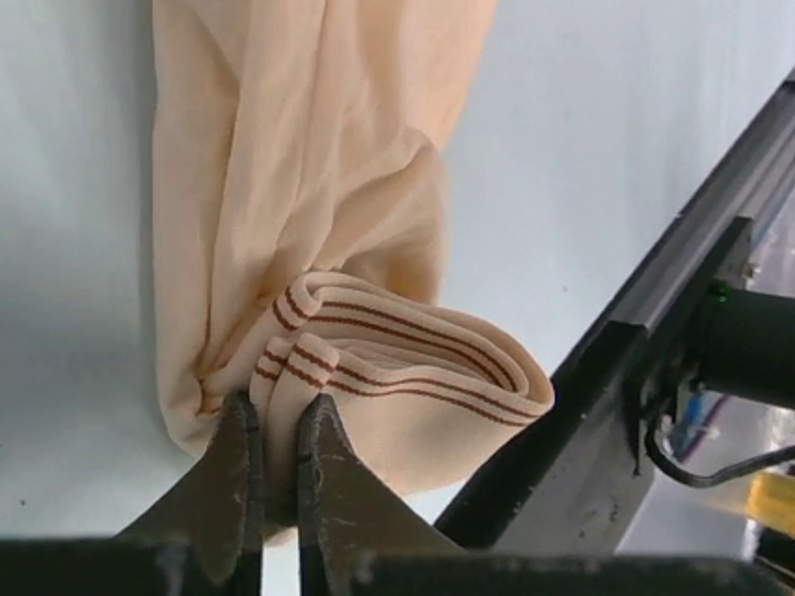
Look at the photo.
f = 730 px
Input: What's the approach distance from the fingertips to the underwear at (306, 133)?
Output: 30 millimetres
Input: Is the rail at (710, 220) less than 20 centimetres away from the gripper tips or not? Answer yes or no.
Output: no
